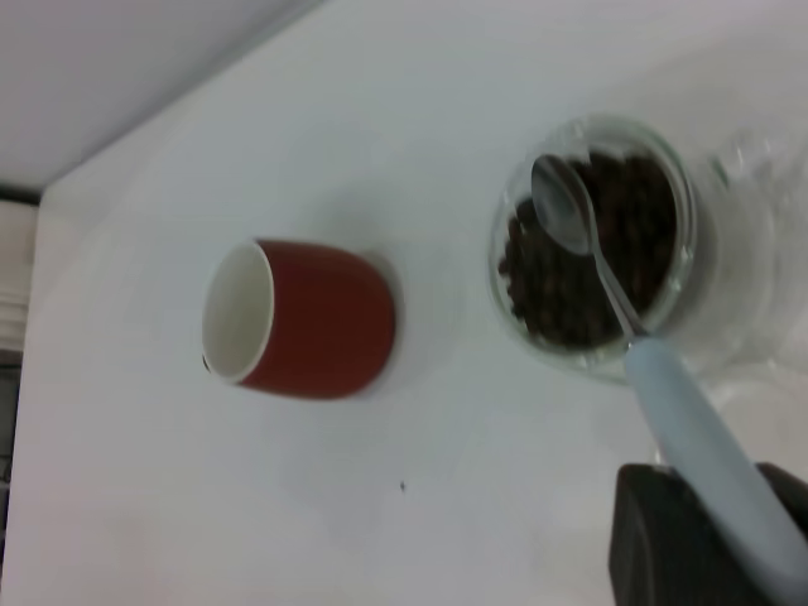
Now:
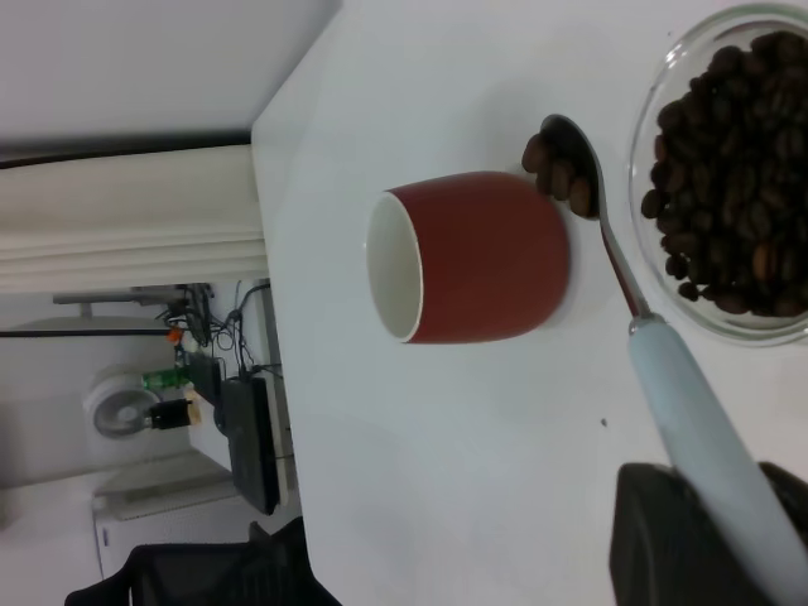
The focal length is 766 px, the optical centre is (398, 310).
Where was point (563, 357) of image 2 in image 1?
[371, 427]
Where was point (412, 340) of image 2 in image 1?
[243, 381]
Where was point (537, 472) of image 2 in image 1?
[321, 542]
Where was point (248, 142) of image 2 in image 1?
[35, 203]
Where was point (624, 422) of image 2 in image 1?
[421, 485]
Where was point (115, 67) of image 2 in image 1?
out of view
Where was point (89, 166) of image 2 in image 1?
out of view
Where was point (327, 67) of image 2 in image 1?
[161, 146]
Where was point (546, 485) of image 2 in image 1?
[329, 554]
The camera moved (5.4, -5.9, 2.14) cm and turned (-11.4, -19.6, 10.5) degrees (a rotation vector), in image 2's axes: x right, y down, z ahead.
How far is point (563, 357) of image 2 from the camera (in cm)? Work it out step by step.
Match in image 1: (371, 427)
Lens distortion: small
With the camera's turn undone = (371, 427) rotated by (11.4, 19.6, -10.5) degrees = (648, 253)
Parallax in y = 253 − 357 = -104 px
Pixels from centre = 253 − 310 = -57 px
Depth = (focal length × move down − pixels from centre × move ahead) ÷ parallax = (766 × (-5.9) − (-57) × 2.14) ÷ (-104) = (-4519.4 − (-121.98)) ÷ (-104) = -4397.42 ÷ (-104) = 42.3 cm
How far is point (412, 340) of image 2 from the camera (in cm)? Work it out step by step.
Match in image 1: (243, 381)
Lens distortion: small
With the camera's turn undone = (243, 381) rotated by (11.4, 19.6, -10.5) degrees = (509, 230)
Parallax in y = 230 − 340 = -110 px
Pixels from centre = 230 − 310 = -80 px
Depth = (focal length × move down − pixels from centre × move ahead) ÷ parallax = (766 × (-5.9) − (-80) × 2.14) ÷ (-110) = (-4519.4 − (-171.2)) ÷ (-110) = -4348.2 ÷ (-110) = 39.5 cm
